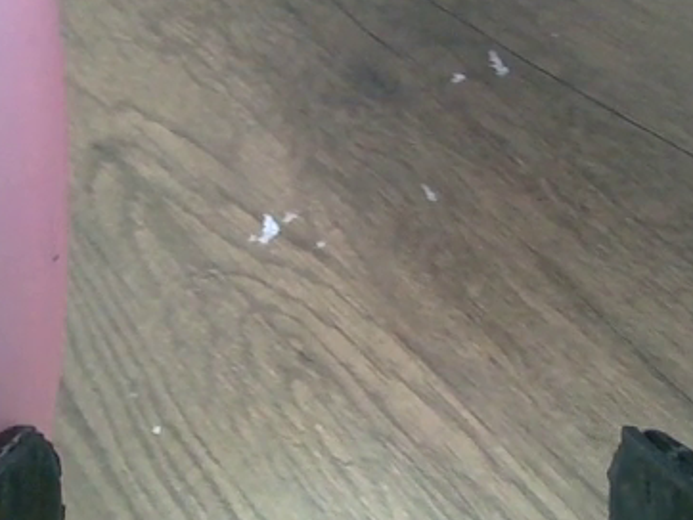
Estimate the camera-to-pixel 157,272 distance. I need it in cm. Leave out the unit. 40.8
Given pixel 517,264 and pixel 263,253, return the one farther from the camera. pixel 263,253
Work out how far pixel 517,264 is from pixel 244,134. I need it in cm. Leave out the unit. 17.1
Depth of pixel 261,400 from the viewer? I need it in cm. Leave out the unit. 35.9
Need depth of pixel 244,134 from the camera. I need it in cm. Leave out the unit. 40.8
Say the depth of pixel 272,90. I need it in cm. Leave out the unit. 40.8
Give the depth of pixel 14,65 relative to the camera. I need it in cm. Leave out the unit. 8.8
